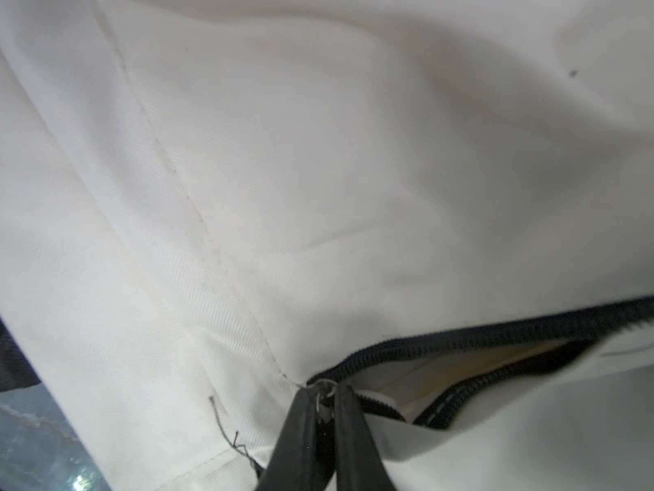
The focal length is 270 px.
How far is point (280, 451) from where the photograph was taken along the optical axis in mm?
66

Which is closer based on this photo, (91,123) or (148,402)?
(91,123)

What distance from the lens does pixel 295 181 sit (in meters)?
0.105

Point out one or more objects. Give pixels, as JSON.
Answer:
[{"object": "black zip", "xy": [534, 327]}]

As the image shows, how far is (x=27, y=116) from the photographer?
99 mm

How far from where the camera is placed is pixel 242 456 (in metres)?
0.125

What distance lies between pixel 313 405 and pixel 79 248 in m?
0.105

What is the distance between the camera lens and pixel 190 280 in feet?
0.327

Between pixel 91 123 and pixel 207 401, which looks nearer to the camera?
pixel 91 123

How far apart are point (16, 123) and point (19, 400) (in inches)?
5.13

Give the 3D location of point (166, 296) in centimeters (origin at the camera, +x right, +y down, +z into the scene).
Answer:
(-6.2, 1.8, 10.5)

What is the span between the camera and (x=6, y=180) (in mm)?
100

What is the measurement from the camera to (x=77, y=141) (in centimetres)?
9.3

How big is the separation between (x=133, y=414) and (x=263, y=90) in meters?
0.136

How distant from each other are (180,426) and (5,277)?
8.6cm

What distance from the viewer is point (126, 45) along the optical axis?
91 millimetres

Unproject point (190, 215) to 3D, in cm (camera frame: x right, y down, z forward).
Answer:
(-4.9, -1.0, 9.8)

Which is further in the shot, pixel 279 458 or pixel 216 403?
pixel 216 403
